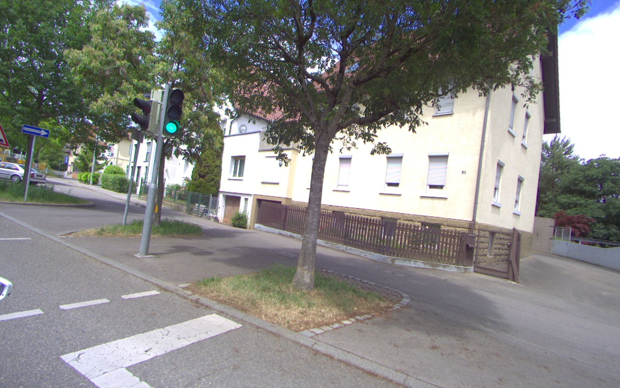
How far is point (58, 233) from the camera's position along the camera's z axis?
725cm

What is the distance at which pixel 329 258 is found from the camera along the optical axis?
9.67 meters

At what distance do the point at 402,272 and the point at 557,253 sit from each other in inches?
796

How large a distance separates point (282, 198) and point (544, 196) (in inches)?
1280

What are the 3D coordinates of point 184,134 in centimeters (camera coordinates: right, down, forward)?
(-450, -232, 1134)

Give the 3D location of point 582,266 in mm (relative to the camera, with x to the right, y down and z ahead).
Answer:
(13882, 3162, 16337)

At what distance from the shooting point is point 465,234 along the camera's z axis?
1075cm

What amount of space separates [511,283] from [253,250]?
8.13 metres

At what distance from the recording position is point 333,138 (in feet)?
18.0

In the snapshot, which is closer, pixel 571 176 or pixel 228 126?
pixel 228 126

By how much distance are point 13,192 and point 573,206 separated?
135 feet

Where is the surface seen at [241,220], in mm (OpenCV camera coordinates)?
(-4401, 1085, 20048)

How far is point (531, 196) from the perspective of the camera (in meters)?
16.6

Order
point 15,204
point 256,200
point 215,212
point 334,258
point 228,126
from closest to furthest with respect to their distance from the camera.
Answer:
point 334,258 → point 15,204 → point 256,200 → point 215,212 → point 228,126

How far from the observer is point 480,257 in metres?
11.5

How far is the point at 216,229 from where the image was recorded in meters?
14.3

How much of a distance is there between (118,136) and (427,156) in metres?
15.5

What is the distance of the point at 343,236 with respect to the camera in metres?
11.9

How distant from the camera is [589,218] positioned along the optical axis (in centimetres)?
3015

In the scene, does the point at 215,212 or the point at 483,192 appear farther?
the point at 215,212

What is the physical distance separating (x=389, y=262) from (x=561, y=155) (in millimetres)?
37654

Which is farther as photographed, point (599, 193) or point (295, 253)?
point (599, 193)

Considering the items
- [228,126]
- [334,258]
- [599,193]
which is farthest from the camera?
[599,193]
